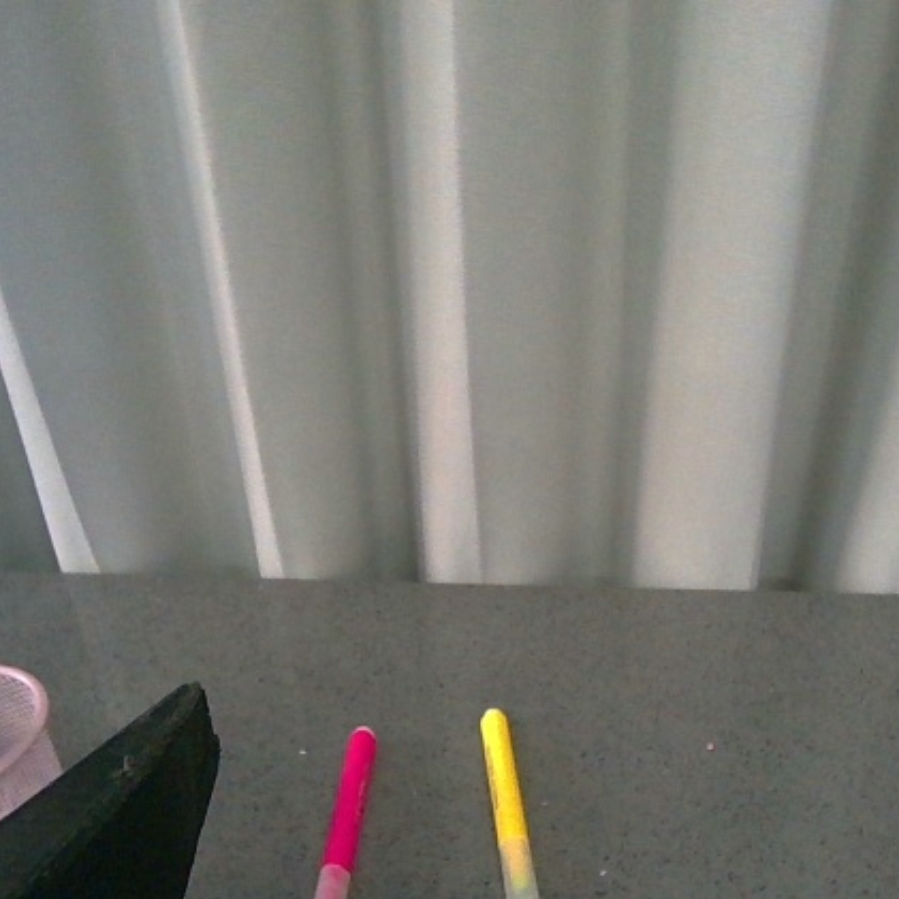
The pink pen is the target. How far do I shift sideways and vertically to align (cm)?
left: 7.8 cm / down: 28.3 cm
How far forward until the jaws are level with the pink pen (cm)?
21.5 cm
